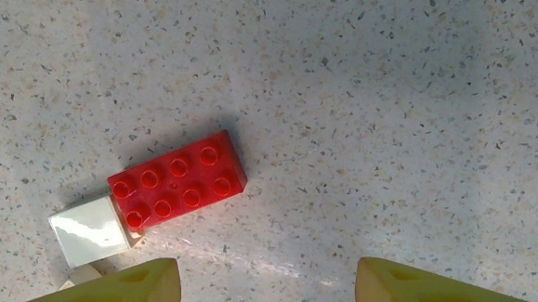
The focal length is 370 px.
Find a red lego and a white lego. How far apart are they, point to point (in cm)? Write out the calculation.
Red lego: pixel (178, 179), depth ≈ 18.1 cm
White lego: pixel (87, 233), depth ≈ 19.3 cm
Gap across the image ≈ 6.0 cm
Depth gap = 19.3 − 18.1 = 1.2 cm
Straight-line distance = √(gap across the image² + depth gap²) = √(6.0² + 1.2²) = 6.1 cm
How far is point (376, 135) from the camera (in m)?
0.19
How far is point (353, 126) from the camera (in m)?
0.19
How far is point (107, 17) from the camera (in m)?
0.19
